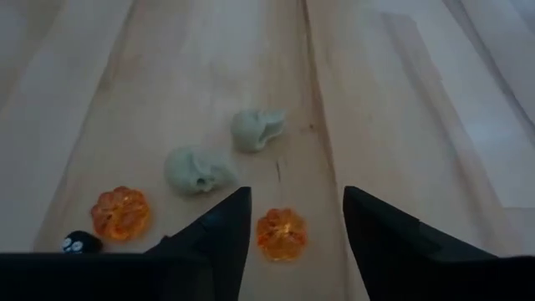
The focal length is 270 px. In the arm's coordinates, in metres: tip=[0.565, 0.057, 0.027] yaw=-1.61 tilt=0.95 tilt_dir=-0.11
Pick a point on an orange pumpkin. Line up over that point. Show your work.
Orange pumpkin: at (282, 232)
Going straight down, the gripper lands at: (287, 215)
Offset right in the picture: about -0.004 m
Offset up in the picture: about -0.008 m
Picture right, in the arm's axes = (cos(yaw), sin(yaw)) = (cos(-1.61), sin(-1.61)) = (-0.039, -0.999)
Picture up, in the arm's axes = (-sin(yaw), cos(yaw)) = (0.999, -0.039)
Move = offset right * picture right + offset up * picture up = -0.004 * (-0.039, -0.999) + (-0.008) * (0.999, -0.039) = (-0.008, 0.004) m
Target = tip + move = (0.565, 0.057) + (-0.008, 0.004) = (0.557, 0.061) m
Length of the move = sqrt((-0.008)^2 + 0.004^2) = 0.009 m
Lined up already (within 0.02 m)? 0.009 < 0.02, so yes
